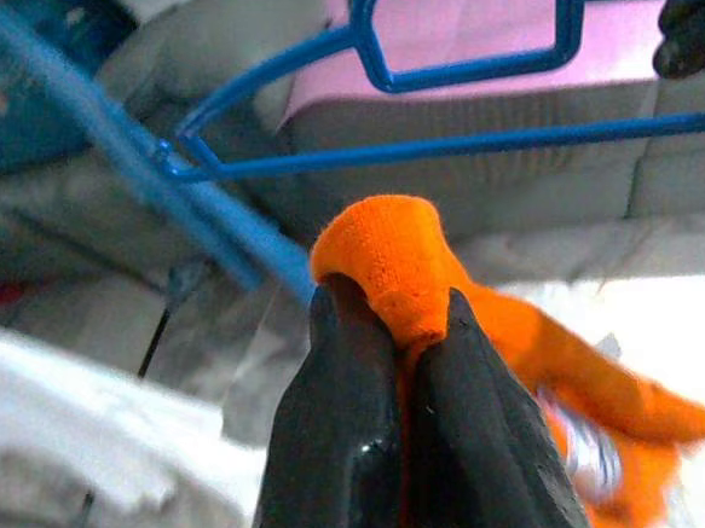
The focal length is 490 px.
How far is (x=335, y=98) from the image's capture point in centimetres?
73.1

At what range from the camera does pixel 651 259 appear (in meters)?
0.896

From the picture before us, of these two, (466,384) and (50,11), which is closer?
(466,384)

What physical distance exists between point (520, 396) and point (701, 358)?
2.973ft

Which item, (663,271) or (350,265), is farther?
(663,271)

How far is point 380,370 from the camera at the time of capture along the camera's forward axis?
63 millimetres

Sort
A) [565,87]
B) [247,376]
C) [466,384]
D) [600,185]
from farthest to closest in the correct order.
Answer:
[247,376]
[600,185]
[565,87]
[466,384]

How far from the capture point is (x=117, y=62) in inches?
34.64

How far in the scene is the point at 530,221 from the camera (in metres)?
0.910

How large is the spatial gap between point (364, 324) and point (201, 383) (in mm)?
1066

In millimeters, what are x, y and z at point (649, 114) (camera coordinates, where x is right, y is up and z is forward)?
(409, 207, 666)

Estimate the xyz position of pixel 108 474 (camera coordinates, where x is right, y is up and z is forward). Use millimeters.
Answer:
(-315, -271, 620)

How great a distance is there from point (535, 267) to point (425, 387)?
96.7cm

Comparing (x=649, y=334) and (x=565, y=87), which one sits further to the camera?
(x=649, y=334)

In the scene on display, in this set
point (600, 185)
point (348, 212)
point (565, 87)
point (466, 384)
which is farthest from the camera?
point (600, 185)

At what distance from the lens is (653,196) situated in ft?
2.810

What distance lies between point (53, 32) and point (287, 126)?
501 millimetres

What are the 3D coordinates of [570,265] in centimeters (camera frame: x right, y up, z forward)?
(42.3, -0.3, 94.4)

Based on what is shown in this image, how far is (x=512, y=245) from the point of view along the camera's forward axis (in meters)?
1.012

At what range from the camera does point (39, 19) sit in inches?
34.92

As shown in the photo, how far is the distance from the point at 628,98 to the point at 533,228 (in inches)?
12.90

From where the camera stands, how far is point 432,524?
0.206 feet
